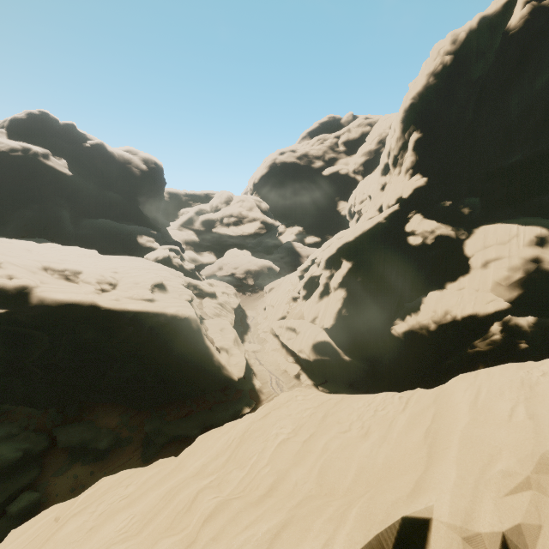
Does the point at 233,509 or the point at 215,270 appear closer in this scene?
the point at 233,509

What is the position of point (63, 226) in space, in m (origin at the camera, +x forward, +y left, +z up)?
(47.69, 36.73, 8.42)

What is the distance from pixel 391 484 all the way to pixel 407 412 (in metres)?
3.57

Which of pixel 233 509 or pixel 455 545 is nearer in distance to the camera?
pixel 455 545

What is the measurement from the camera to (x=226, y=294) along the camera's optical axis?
161 feet

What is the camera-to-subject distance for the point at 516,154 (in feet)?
109

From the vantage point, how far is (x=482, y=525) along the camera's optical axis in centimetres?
489

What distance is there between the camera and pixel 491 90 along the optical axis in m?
29.5

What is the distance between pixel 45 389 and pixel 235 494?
23.4 m

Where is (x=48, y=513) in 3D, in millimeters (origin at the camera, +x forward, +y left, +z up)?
(12094, 9958, -10525)

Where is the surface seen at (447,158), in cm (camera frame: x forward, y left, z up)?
(3384, -2131, 1433)

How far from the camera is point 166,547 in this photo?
6969 millimetres

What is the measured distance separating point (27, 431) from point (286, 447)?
26934 mm

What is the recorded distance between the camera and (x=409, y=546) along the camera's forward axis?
16.1 ft

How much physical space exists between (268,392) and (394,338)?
14.8 m

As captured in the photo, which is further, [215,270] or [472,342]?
[215,270]

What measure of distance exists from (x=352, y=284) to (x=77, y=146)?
67686 mm

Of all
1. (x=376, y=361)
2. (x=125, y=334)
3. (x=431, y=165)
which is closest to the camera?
(x=125, y=334)

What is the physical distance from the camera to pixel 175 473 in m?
10.9

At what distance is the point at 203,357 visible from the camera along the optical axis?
27500 mm

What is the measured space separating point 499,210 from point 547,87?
13064 millimetres

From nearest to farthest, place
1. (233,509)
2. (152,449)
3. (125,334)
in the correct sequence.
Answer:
1. (233,509)
2. (152,449)
3. (125,334)

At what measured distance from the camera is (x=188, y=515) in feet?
27.0
